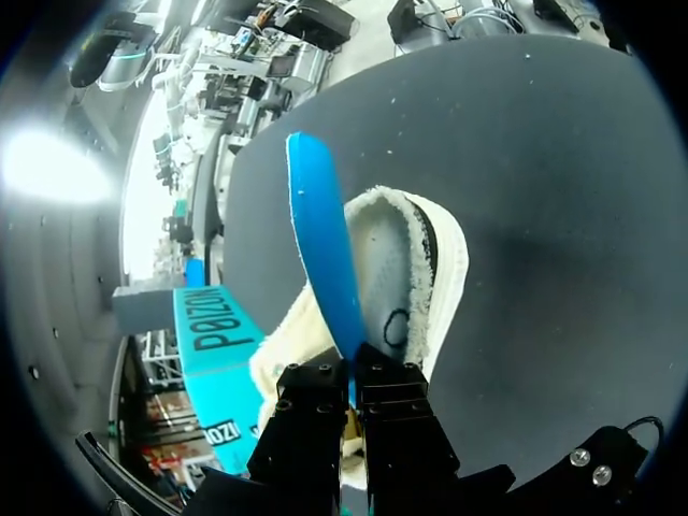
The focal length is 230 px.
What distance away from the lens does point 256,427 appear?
11.37 inches

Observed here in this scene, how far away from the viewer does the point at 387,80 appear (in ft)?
0.529

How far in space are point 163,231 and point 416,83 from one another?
17.798 feet

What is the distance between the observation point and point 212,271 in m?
1.129

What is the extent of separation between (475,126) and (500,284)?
104mm

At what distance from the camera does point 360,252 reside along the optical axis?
0.392ft

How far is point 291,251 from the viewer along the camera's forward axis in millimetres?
280

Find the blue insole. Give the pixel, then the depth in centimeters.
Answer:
[323, 258], 9.0 centimeters

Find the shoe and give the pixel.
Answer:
[430,280]

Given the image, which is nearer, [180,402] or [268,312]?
[268,312]

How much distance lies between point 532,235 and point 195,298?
1.984ft

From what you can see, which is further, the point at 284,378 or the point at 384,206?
the point at 384,206

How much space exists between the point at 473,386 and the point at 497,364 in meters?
0.023

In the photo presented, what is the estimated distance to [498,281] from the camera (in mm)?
114

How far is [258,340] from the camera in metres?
0.340

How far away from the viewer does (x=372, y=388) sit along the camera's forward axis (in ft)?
0.248

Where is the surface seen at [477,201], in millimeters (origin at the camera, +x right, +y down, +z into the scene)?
(78, -39, 121)

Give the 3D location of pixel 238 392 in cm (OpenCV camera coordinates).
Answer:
(-16.5, 18.9, 26.5)

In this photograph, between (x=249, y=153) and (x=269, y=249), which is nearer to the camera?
(x=269, y=249)
